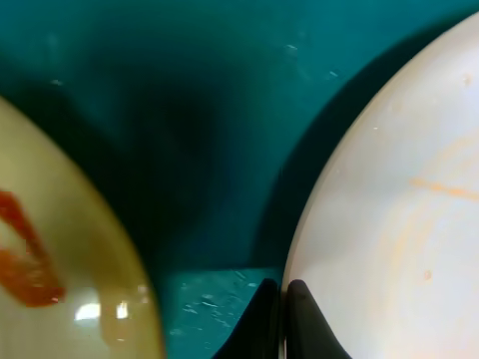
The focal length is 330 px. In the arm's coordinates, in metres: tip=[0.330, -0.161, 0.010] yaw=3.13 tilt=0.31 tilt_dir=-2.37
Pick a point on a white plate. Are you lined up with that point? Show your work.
White plate: at (444, 258)
Spot straight below the gripper: (271, 272)
Offset right in the picture ~ 0.068 m
Offset up in the picture ~ -0.004 m
Picture right, in the arm's axes = (cos(yaw), sin(yaw)) = (cos(3.13), sin(3.13)) = (-1.000, 0.012)
Picture up, in the arm's axes = (-sin(yaw), cos(yaw)) = (-0.012, -1.000)
Move = offset right * picture right + offset up * picture up = 0.068 * (-1.000, 0.012) + (-0.004) * (-0.012, -1.000) = (-0.068, 0.005) m
Target = tip + move = (0.330, -0.161) + (-0.068, 0.005) = (0.262, -0.156) m
Distance to move = sqrt((-0.068)**2 + 0.005**2) = 0.068 m
Lined up (within 0.02 m)? 0.068 >= 0.02, so no
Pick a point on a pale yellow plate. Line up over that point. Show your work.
Pale yellow plate: at (98, 325)
Spot straight below the gripper: (271, 272)
Offset right in the picture ~ -0.054 m
Offset up in the picture ~ -0.011 m
Picture right, in the arm's axes = (cos(yaw), sin(yaw)) = (cos(3.13), sin(3.13)) = (-1.000, 0.012)
Picture up, in the arm's axes = (-sin(yaw), cos(yaw)) = (-0.012, -1.000)
Move = offset right * picture right + offset up * picture up = -0.054 * (-1.000, 0.012) + (-0.011) * (-0.012, -1.000) = (0.054, 0.010) m
Target = tip + move = (0.330, -0.161) + (0.054, 0.010) = (0.384, -0.151) m
Distance to move = sqrt(0.054**2 + 0.010**2) = 0.055 m
Already lined up (within 0.02 m)? 0.055 >= 0.02, so no
